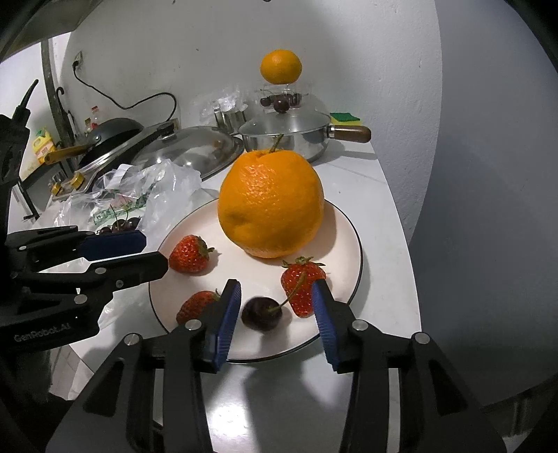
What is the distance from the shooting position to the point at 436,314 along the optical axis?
1.110ft

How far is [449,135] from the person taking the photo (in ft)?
0.925

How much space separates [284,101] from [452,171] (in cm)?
33.8

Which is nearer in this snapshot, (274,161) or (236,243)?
(274,161)

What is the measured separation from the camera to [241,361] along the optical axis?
0.356 feet

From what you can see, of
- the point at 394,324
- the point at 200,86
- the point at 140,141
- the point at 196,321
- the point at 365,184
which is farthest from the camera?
the point at 200,86

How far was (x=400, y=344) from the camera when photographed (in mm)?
65

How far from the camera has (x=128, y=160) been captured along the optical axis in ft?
1.489

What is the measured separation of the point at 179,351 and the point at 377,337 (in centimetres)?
7.2

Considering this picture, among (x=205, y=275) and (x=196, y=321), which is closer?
(x=196, y=321)

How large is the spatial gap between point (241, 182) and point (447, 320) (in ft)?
1.430

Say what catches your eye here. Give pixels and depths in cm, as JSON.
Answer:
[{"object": "dark cherry", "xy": [262, 314], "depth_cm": 12.0}, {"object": "large orange", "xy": [270, 206], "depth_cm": 14.7}, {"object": "white plate", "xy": [349, 230], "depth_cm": 17.8}]

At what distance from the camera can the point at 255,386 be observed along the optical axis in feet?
0.393

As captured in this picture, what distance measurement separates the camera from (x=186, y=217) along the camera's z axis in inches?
8.71

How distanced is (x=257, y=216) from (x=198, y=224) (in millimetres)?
108

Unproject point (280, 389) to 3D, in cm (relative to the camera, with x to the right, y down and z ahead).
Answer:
(0.3, 11.0, 11.7)

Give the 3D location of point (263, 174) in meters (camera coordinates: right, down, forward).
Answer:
(-0.009, -0.038, 0.149)

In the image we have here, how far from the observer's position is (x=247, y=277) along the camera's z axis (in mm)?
186
